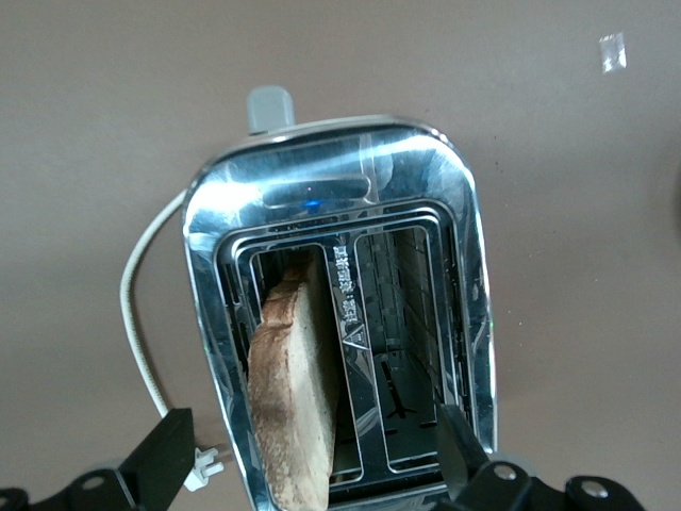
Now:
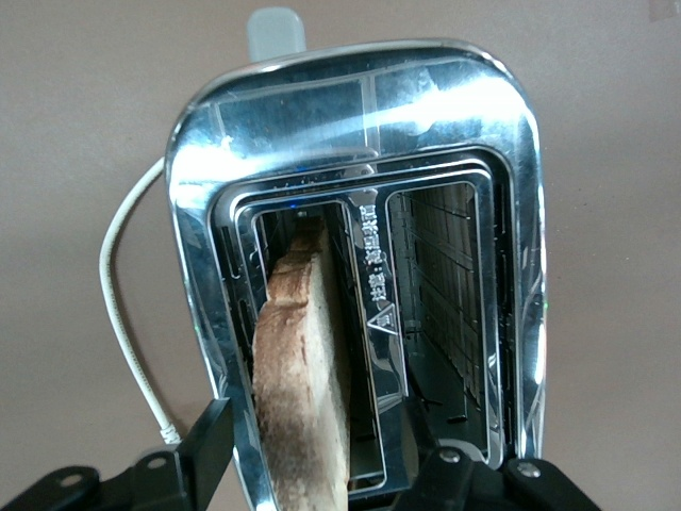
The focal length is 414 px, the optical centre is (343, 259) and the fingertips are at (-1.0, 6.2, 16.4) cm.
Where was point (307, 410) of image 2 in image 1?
[289, 407]
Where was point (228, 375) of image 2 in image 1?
[230, 383]
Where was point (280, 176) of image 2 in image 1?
[270, 224]
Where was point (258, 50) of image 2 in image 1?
[255, 120]
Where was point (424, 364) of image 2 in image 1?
[404, 377]
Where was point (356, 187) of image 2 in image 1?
[331, 232]
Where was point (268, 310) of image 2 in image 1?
[261, 330]
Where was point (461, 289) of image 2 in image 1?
[426, 311]
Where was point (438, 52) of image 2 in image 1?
[392, 128]
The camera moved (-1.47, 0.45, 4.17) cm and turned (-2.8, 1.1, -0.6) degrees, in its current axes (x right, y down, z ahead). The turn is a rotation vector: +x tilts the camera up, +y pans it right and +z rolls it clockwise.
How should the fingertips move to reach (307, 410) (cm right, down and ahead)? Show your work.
In image 1: (289, 407)
Lens distortion: small
Without the rotation = (289, 407) rotated by (2.8, -1.1, 0.6) degrees = (280, 384)
Parallax in x = 280 − 307 = -27 px
Pixels from centre = 280 − 343 = -63 px
Depth = (focal length × move right − pixels from centre × move ahead) / parallax = (414 × (-1.47) − (-63) × 4.17) / (-27) = (-608.58 − (-262.71)) / (-27) = -345.87 / (-27) = 12.8 cm
Right of the camera = (x − centre x) × depth / focal length = (307 − 343) × 12.8 / 414 = -1.1 cm
Down from the camera = (y − centre y) × depth / focal length = (410 − 259) × 12.8 / 414 = 4.7 cm
Offset = (right, down, depth) − fingertips = (-1.1, 4.7, 12.8) − (-1.0, 6.2, 16.4) = (-0.1, -1.5, -3.6) cm
Would closing now pinch that exact spot? no
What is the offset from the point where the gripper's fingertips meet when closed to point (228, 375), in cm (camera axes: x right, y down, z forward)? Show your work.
In image 1: (230, 383)
Lens distortion: small
Without the rotation = (230, 383) rotated by (2.8, -1.1, 0.6) degrees = (222, 361)
Parallax in y = 361 − 375 = -14 px
Pixels from centre = 361 − 259 = 102 px
Depth = (focal length × move down − pixels from centre × move ahead) / parallax = (414 × 0.45 − 102 × 4.17) / (-14) = (186.3 − 425.34) / (-14) = -239.04 / (-14) = 17.1 cm
Right of the camera = (x − centre x) × depth / focal length = (228 − 343) × 17.1 / 414 = -4.8 cm
Down from the camera = (y − centre y) × depth / focal length = (375 − 259) × 17.1 / 414 = 4.8 cm
Offset = (right, down, depth) − fingertips = (-4.8, 4.8, 17.1) − (-1.0, 6.2, 16.4) = (-3.8, -1.4, 0.7) cm
Would closing now pinch that exact spot? maybe
